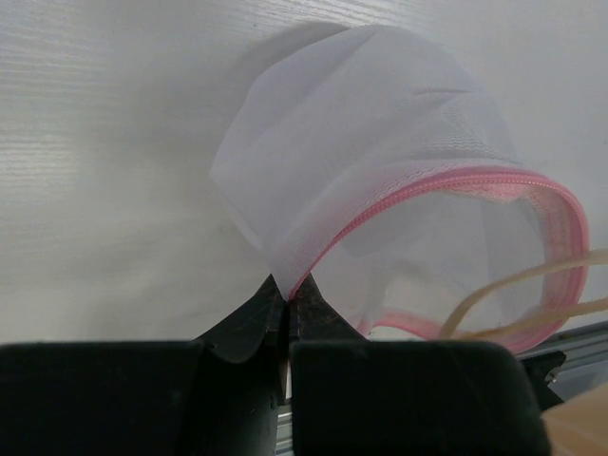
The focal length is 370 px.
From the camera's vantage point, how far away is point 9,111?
0.538ft

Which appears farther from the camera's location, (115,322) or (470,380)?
(115,322)

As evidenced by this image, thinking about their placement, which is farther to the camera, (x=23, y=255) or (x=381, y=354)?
(x=23, y=255)

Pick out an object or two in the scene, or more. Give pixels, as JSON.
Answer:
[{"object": "bag", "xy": [370, 142]}]

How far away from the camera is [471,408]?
0.030m

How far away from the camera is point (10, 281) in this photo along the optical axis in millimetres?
201

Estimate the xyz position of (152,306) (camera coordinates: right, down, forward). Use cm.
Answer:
(-10.1, 4.8, 24.3)

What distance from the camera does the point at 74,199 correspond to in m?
0.192

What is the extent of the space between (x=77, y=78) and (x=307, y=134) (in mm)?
111

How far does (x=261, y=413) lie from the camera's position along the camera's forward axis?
5.8cm

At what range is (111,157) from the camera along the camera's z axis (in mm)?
189

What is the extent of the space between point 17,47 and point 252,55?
0.329ft

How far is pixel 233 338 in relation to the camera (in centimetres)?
7.8

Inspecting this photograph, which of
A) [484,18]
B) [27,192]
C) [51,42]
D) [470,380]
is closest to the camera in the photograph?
[470,380]

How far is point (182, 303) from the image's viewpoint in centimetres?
25.1

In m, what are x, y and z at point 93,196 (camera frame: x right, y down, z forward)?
(-0.113, -0.020, 0.195)

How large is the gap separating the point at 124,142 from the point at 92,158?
0.018 metres

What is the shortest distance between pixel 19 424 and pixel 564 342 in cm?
66.5
